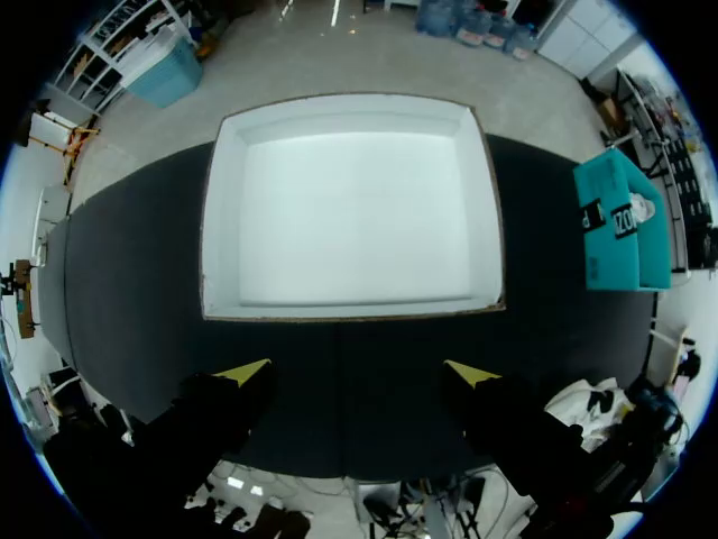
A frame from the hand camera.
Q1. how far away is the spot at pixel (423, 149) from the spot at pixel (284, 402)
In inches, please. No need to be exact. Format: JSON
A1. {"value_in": 19}

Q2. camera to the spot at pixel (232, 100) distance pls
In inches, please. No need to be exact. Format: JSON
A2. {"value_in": 14}

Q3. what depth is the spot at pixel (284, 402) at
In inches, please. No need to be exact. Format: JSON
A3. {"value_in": 14}

